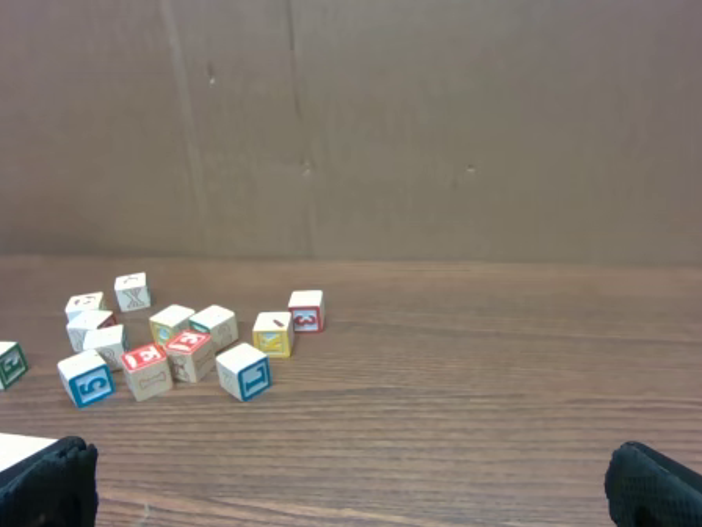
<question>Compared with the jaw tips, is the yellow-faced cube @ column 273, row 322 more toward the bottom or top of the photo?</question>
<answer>Top.</answer>
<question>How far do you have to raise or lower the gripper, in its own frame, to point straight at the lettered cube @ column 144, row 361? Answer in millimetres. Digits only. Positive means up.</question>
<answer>-155</answer>
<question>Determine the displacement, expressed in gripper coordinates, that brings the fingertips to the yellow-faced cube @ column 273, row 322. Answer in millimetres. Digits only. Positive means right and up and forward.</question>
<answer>(-83, -149, 322)</answer>
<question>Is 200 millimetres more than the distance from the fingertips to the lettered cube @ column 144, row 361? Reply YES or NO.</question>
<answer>NO.</answer>
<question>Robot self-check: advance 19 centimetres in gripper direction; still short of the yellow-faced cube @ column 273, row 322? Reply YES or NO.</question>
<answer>YES.</answer>
